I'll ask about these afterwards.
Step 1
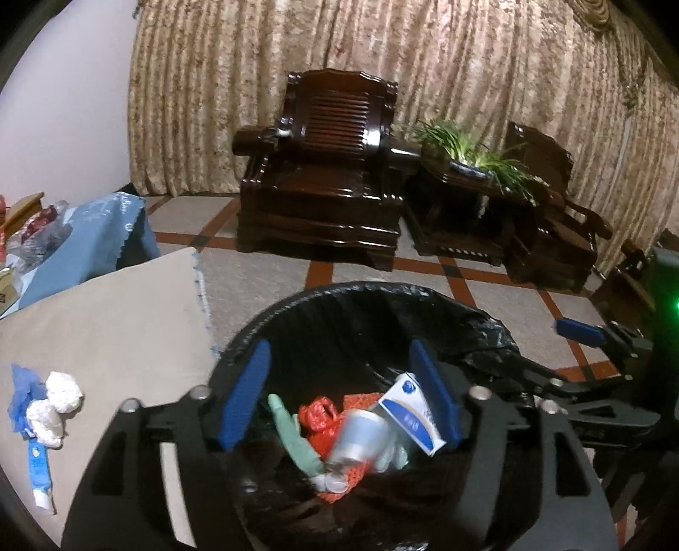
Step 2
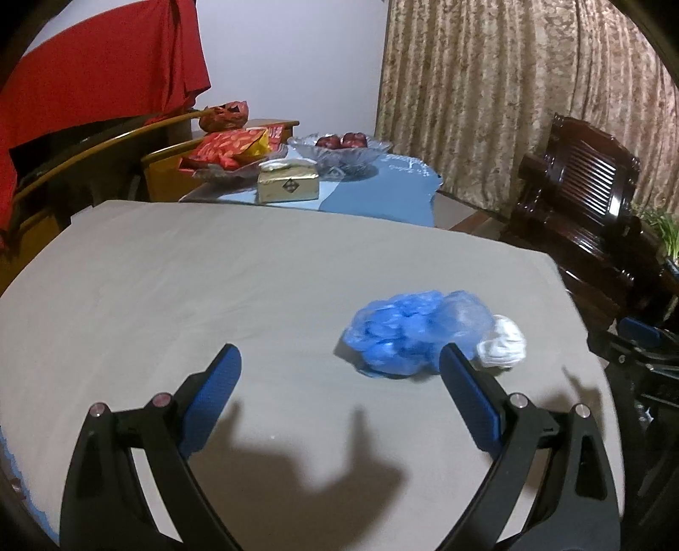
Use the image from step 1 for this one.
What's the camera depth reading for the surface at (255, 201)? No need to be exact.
113cm
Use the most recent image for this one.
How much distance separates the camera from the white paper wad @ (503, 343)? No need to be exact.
20cm
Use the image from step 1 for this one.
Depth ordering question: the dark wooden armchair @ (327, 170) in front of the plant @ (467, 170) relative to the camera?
no
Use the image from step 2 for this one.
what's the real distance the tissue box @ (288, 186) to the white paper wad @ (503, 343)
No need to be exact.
43cm
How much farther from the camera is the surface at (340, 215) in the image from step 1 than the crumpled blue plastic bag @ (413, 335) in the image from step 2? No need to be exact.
96cm
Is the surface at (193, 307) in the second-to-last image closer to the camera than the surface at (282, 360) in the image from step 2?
no
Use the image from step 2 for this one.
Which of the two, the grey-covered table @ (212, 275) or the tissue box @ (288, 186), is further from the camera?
the tissue box
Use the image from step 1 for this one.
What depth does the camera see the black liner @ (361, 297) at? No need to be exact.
35cm
